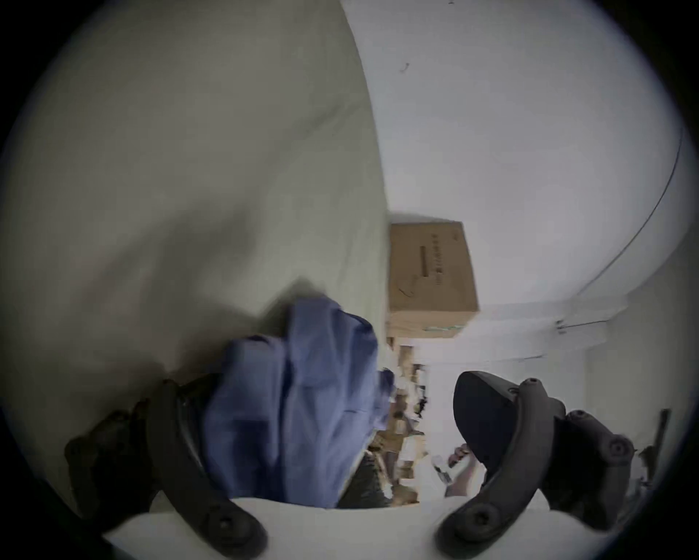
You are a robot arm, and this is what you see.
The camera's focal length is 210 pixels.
camera depth of pixel (505, 305): 85.2 inches
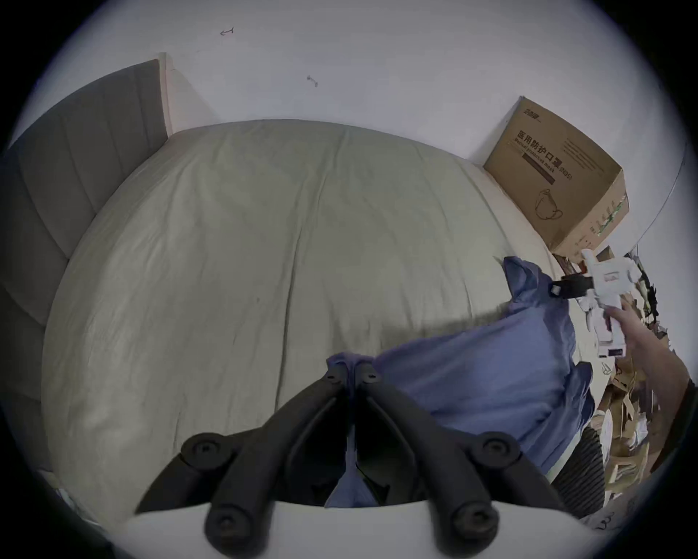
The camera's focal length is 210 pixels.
camera depth of pixel (281, 327): 8.5 inches
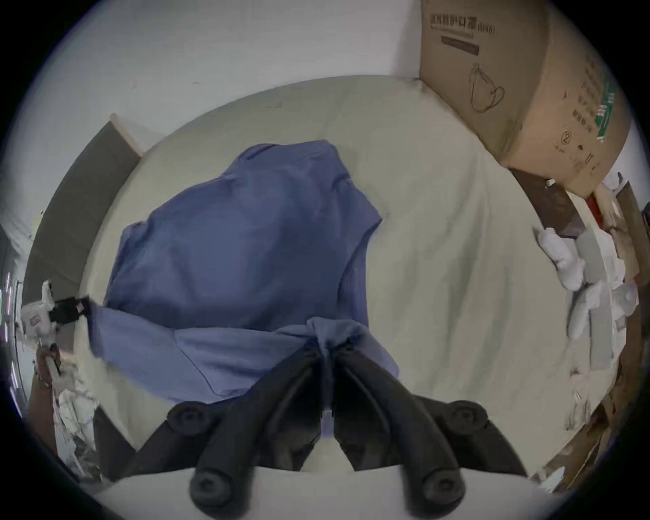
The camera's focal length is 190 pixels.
camera depth of pixel (255, 105): 18.5 inches
